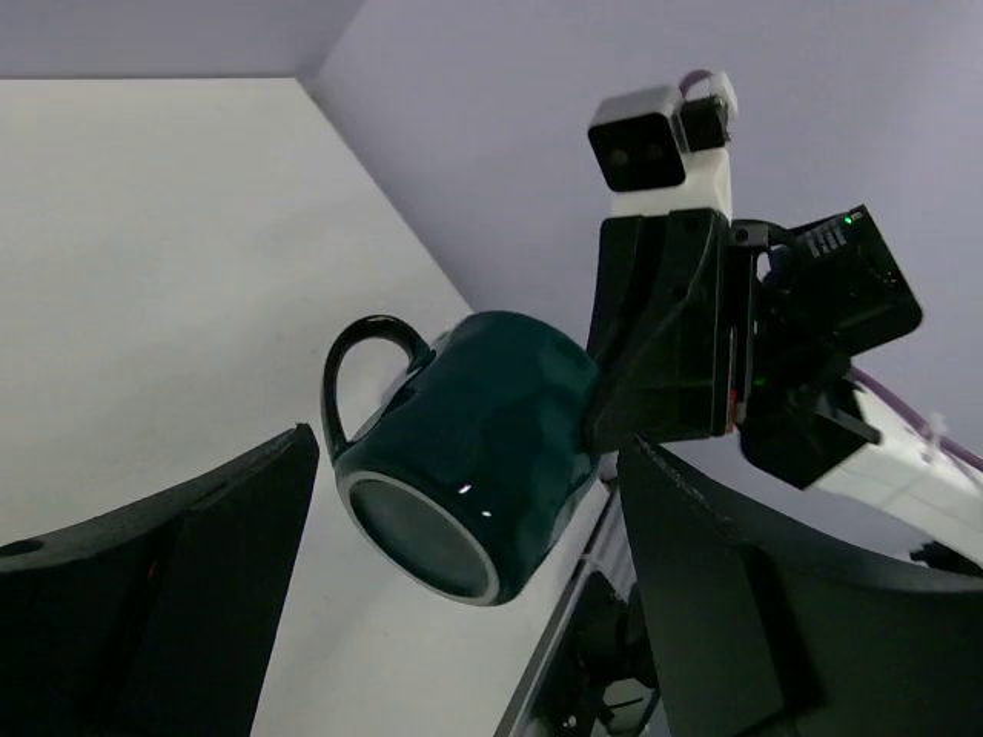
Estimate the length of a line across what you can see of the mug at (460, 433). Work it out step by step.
Physical size ≈ 10.5 cm
Edge pixels: (460, 323), (460, 601)
Size in the image = 601 - 323 = 278 px
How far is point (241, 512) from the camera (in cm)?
10.7
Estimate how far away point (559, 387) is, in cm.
21.6
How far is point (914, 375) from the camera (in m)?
0.653
